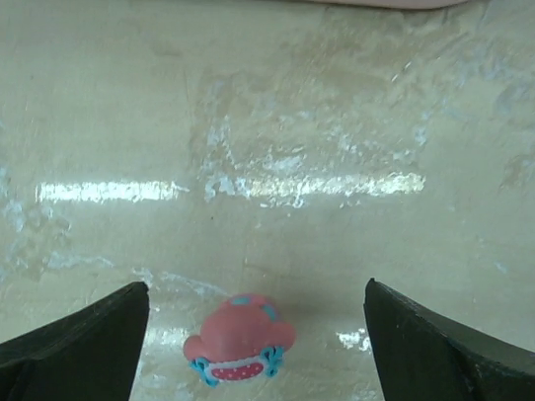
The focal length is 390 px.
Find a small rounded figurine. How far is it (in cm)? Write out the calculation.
Pixel: (243, 341)
Edge pixels: (203, 381), (277, 312)
Size in the image = sqrt((277 - 203)**2 + (381 - 312)**2) = 101 px
Real size ~ 5.0 cm
Distance = focal length * real size / size in the image = 390 * 5.0 / 101 = 19.3 cm
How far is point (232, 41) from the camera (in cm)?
23.8
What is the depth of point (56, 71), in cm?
25.0
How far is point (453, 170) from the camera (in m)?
0.226
